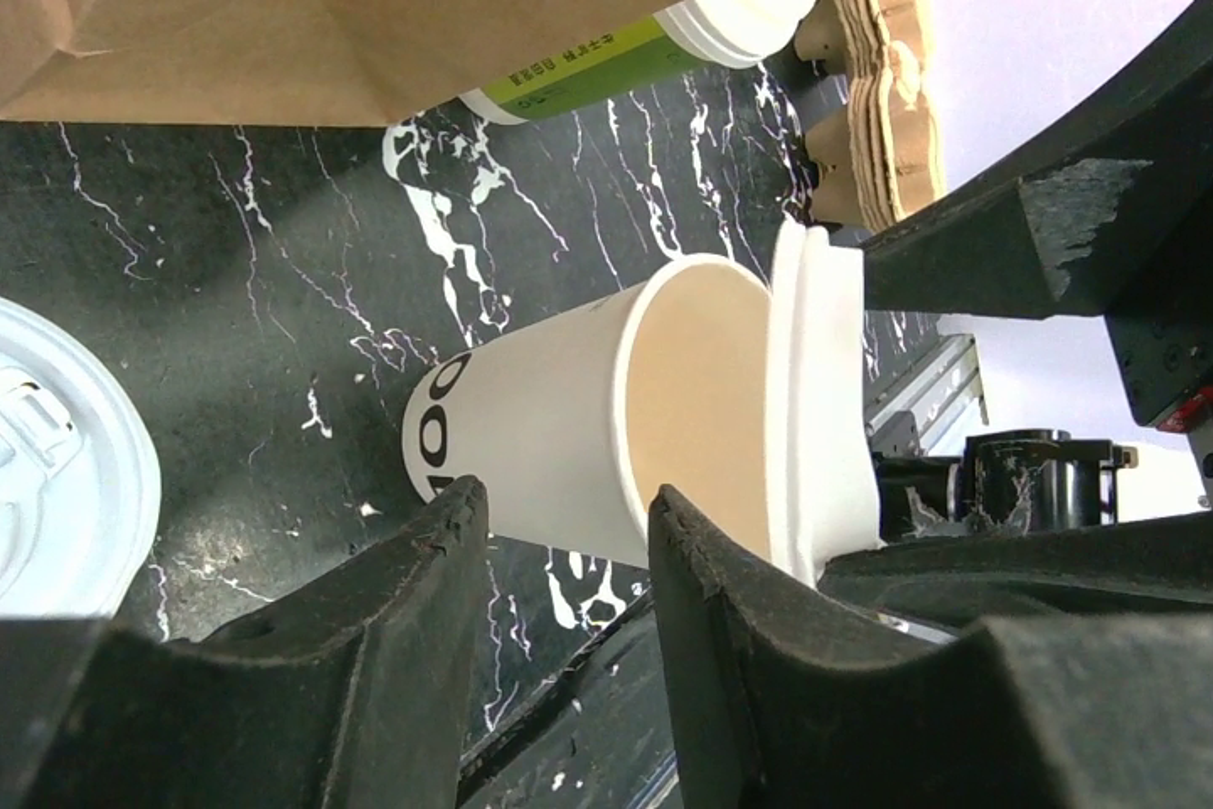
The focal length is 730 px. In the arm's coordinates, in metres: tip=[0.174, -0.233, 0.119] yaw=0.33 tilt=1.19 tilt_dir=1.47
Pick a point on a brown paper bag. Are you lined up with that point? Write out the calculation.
Brown paper bag: at (288, 63)
Going straight down, the gripper lands at: (311, 498)
Gap right in the picture ≈ -0.033 m
Gap up in the picture ≈ 0.111 m
Picture right, in the arm's axes = (cos(yaw), sin(yaw)) = (cos(0.33), sin(0.33)) = (0.946, 0.324)
Picture up, in the arm's axes = (-sin(yaw), cos(yaw)) = (-0.324, 0.946)
Move = gap right × picture right + gap up × picture up = -0.033 × (0.946, 0.324) + 0.111 × (-0.324, 0.946) = (-0.067, 0.094) m
New position = tip + move = (0.174, -0.233) + (-0.067, 0.094) = (0.107, -0.139) m
Length of the move = √((-0.067)² + 0.094²) = 0.115 m
Lined up (within 0.02 m)? 0.115 ≥ 0.02, so no
